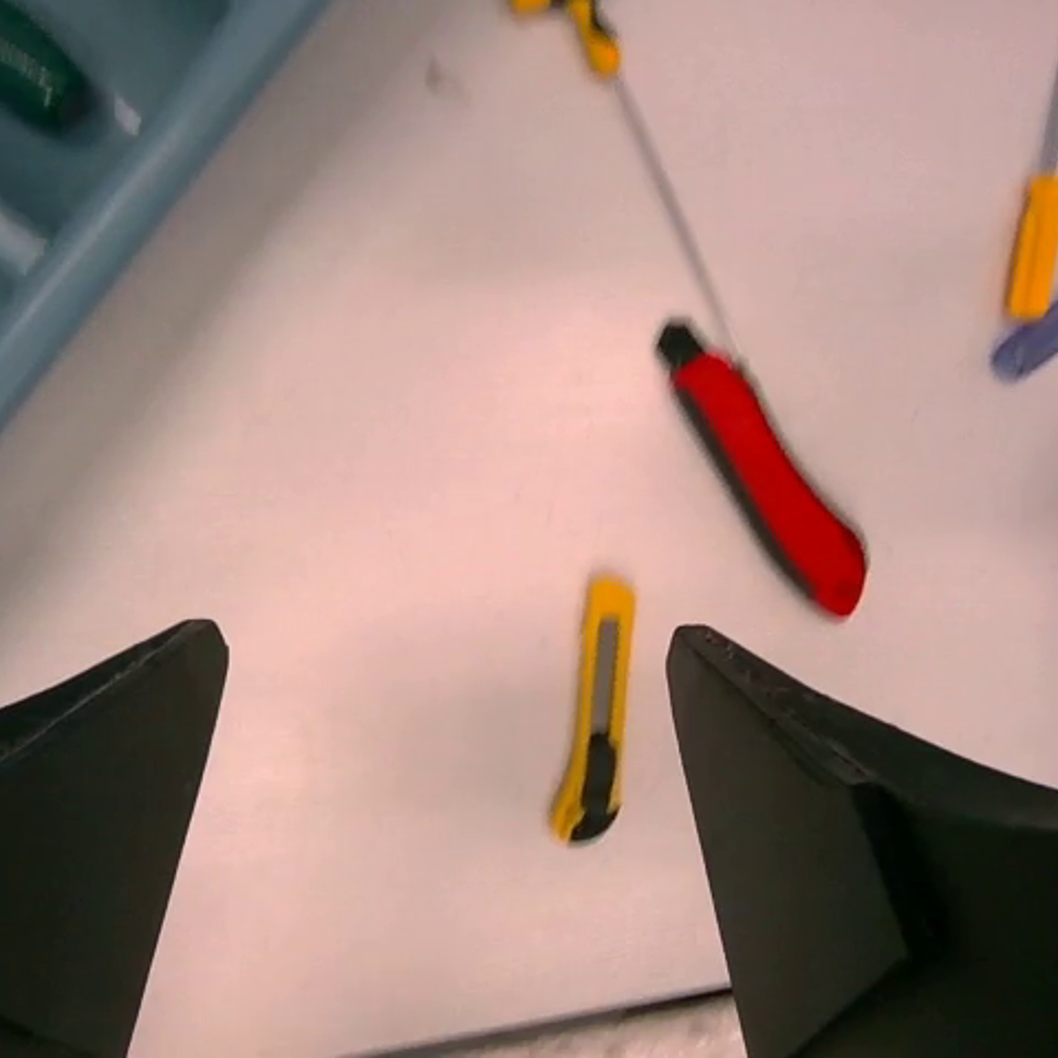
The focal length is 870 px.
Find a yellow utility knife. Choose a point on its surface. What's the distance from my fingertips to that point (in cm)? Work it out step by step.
Where the fingertips would meet: at (444, 641), depth ≈ 14.9 cm
Yellow utility knife: at (594, 710), depth ≈ 39.8 cm
Ahead = object depth - fingertip depth = 39.8 - 14.9 = 24.9 cm
Right of the fingertips ≈ 6.0 cm
Down from the fingertips ≈ 6.1 cm
Distance = sqrt(ahead^2 + right^2 + down^2) = sqrt(24.9^2 + 6.0^2 + 6.1^2) = 26.3 cm
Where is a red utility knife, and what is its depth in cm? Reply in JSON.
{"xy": [761, 468], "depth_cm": 38.4}
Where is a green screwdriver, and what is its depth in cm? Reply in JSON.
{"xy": [3, 54], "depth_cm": 29.0}
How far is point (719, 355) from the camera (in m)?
0.382
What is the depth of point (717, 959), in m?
0.438
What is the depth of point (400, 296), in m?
0.360
